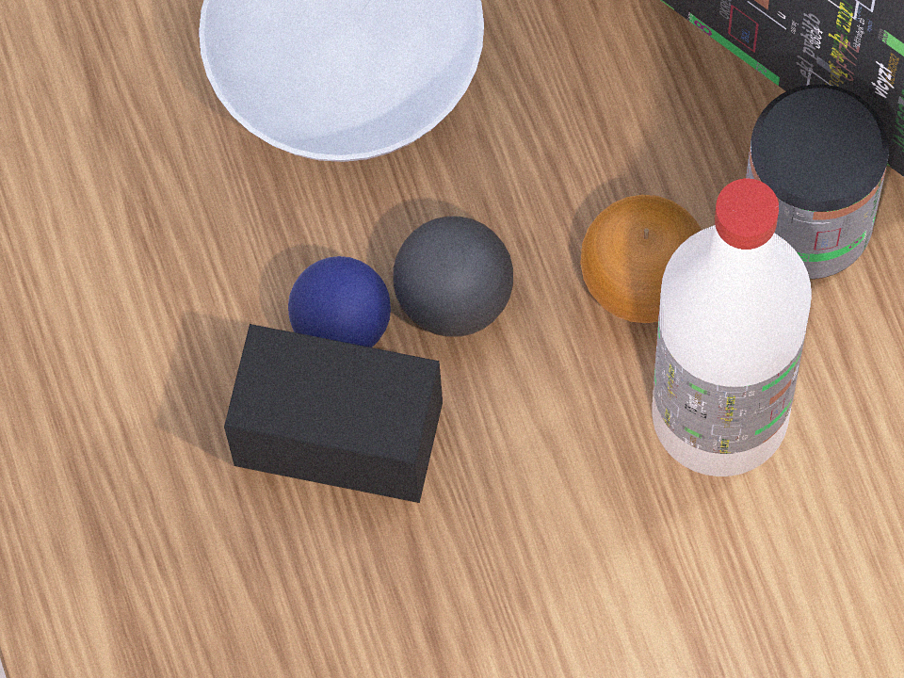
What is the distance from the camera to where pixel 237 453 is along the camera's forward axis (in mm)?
2027

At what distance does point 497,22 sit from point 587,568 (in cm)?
33.1

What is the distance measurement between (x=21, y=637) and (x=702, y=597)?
37.1cm

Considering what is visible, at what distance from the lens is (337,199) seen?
2.104 m

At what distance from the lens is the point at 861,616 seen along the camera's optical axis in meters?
2.013

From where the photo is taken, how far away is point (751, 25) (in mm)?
2077

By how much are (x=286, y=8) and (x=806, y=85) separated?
32.0 cm

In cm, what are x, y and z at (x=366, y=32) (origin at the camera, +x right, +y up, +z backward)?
(-4.9, 17.6, -213.5)

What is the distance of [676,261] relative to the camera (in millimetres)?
1874

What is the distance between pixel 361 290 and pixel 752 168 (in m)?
0.223

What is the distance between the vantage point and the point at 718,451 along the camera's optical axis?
6.567ft

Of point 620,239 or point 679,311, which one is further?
point 620,239

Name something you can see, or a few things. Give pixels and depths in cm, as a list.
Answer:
- ball (453, 276): 201.7 cm
- bottle (730, 337): 185.4 cm

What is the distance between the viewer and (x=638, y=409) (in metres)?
2.057

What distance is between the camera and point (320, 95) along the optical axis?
2122 millimetres

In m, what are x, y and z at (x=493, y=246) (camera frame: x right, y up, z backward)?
(0.023, 0.051, -2.032)

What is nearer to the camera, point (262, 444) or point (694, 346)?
point (694, 346)

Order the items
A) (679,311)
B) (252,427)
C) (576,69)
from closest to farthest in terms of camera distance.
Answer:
(679,311), (252,427), (576,69)
